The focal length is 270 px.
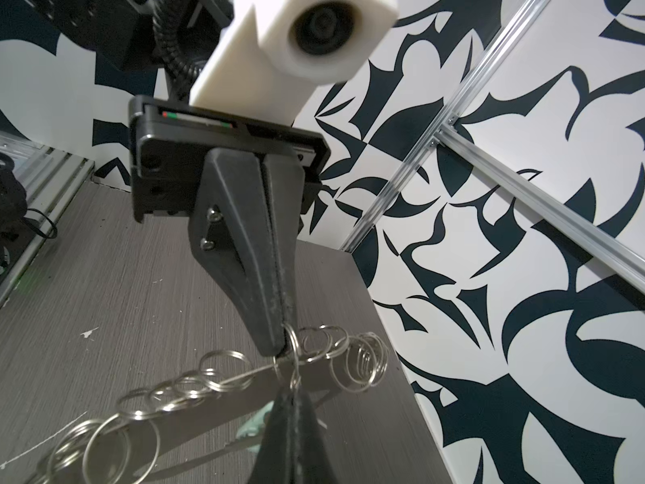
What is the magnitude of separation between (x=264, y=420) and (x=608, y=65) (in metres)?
0.759

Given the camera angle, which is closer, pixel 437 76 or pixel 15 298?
pixel 15 298

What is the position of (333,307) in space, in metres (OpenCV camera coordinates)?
(0.022, 0.148, 0.652)

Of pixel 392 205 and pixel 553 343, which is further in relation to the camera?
pixel 392 205

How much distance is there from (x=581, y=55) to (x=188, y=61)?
690 mm

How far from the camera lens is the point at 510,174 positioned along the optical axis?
559 mm

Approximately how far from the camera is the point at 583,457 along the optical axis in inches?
16.74

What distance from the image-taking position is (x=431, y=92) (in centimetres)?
68.4

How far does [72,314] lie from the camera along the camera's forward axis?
1.126 ft

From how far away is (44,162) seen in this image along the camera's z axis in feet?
1.578

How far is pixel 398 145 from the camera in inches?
29.65

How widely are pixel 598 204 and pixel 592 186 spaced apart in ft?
0.098

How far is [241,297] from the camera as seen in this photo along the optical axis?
123 millimetres

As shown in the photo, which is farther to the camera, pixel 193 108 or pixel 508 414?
pixel 508 414

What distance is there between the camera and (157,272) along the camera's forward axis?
0.459 metres

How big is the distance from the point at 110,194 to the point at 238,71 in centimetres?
58.5

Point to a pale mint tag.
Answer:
(254, 424)

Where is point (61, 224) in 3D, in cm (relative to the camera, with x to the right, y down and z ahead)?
(-45.0, -2.9, 42.0)
